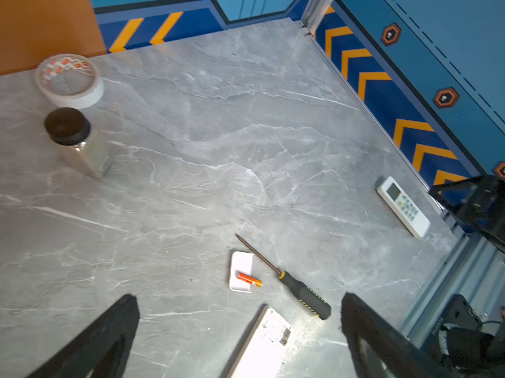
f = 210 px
To slide the black-lidded jar away from the orange-red battery at column 249, row 279, which way do I push it, left or right, from the camera's view?

Left.

If this photo were flipped top-to-bottom, would the remote control appear to the right or left of the black-lidded jar?

Right.

Sweeping your gaze down the frame from its upper edge, which would you notice first, the remote control or the black-lidded jar?

The black-lidded jar.

If the photo were a map with north at the top, would the orange-red battery at column 249, row 279 be north of the remote control?

Yes.

